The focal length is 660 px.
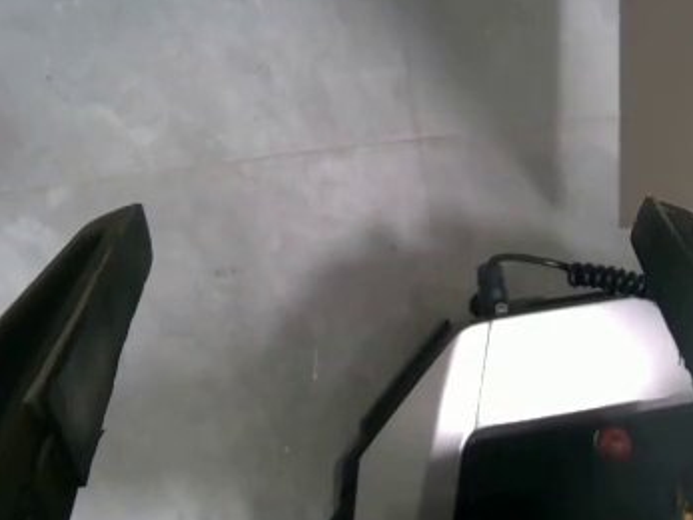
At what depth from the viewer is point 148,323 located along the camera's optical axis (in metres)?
0.807

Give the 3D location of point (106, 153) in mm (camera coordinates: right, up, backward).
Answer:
(-303, 136, -825)

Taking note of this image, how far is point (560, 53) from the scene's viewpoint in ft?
2.838

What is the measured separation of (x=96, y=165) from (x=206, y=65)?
189 mm

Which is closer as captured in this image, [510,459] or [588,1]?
[510,459]

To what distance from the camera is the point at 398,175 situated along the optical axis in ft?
2.753

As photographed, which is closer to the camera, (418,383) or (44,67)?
(418,383)

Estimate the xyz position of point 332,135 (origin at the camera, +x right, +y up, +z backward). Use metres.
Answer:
(-0.016, 0.162, -0.840)

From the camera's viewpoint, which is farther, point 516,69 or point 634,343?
point 516,69

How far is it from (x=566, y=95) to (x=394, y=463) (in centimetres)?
55.9

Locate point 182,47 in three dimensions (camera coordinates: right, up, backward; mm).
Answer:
(-209, 275, -835)

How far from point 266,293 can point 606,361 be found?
0.418 metres

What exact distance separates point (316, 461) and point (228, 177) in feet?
1.219

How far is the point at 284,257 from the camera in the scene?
823 mm

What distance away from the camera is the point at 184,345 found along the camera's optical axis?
808mm

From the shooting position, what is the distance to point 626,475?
55.3 cm

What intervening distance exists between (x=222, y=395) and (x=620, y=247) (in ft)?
1.774

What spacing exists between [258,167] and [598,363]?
18.72 inches

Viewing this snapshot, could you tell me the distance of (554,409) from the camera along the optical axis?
1.802ft

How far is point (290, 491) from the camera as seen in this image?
0.800 metres

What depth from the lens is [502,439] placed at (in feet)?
1.799
